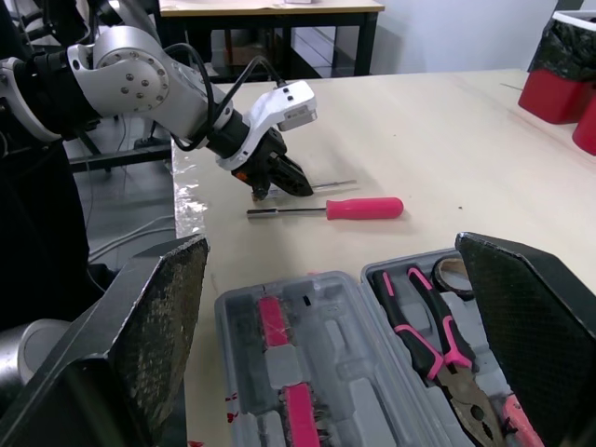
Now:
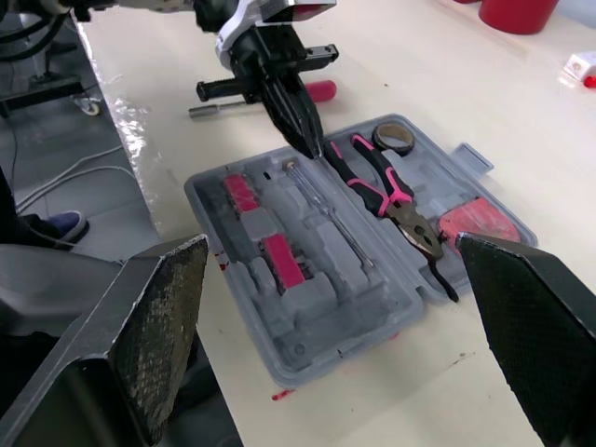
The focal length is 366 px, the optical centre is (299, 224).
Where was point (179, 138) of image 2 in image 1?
[228, 240]
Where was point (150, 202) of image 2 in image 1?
hidden
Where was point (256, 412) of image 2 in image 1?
out of view
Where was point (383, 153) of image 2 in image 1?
[442, 295]
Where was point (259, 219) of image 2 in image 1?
[285, 359]
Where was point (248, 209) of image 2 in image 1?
[275, 345]
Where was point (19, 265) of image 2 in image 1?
[49, 344]
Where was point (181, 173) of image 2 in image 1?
[222, 282]
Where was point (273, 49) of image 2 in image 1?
moved
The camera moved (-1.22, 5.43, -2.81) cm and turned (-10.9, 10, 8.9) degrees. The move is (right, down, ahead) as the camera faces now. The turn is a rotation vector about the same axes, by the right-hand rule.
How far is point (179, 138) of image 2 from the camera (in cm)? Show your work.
In image 1: (228, 240)
Lens distortion: small
Corrected for the turn = (228, 240) rotated by (10.9, -10, -8.9) degrees = (156, 186)
Disparity in y = 186 - 138 = 48 px
Pixels from centre = 186 - 224 = -38 px
Depth = (focal length * move down - pixels from centre * move ahead) / disparity = (366 * 5.43 - (-38) * (-2.81)) / 48 = (1987.38 - 106.78) / 48 = 1880.6 / 48 = 39.2 cm
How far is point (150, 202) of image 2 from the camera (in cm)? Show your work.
In image 1: hidden, so can't triangulate
Depth ~ 32.9 cm
